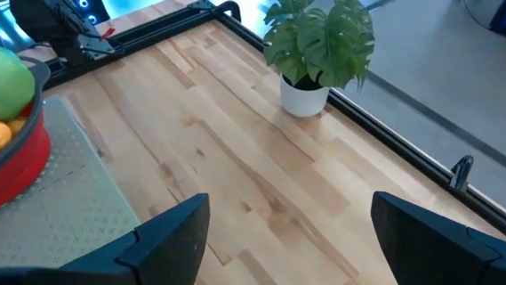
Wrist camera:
Query: Quick one: left or right to line the gripper up with the fruit at (0,134)?
Result: Left
Query: Toward the green ball in the image: is the fruit at (0,134) moved up or down?
Result: Up
Query: Suppose the gripper extends 20 centimetres forward. Do the fingertips end up short of the point level with the fruit at (0,134)?
Result: No
Query: As pictured, is the green ball to the left or the right of the gripper fingers?
Result: Left
Query: Quick check: if the gripper pushes 7.7 centimetres straight ahead, do the fingertips go beyond the green ball?
Result: No
